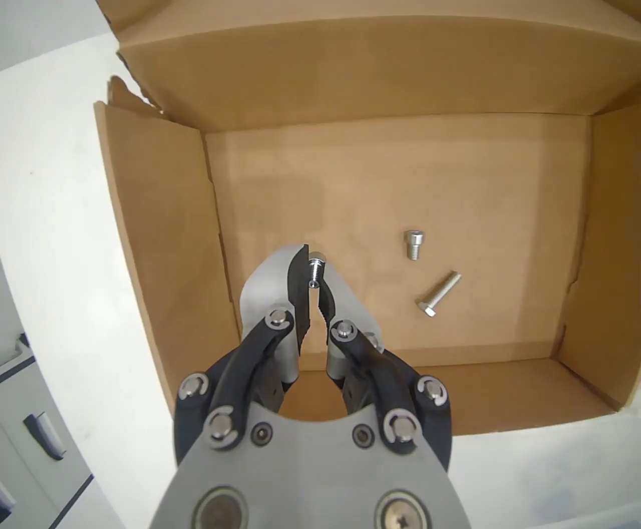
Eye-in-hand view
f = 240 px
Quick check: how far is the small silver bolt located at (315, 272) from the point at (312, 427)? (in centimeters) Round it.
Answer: 8 cm
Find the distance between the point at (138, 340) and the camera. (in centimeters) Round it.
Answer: 22 cm, roughly.
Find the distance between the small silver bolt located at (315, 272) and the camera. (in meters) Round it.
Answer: About 0.13 m from the camera.
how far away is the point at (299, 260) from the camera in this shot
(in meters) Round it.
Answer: I'd estimate 0.13 m.
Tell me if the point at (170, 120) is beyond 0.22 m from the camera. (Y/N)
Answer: N
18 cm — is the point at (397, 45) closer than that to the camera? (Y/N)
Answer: Y
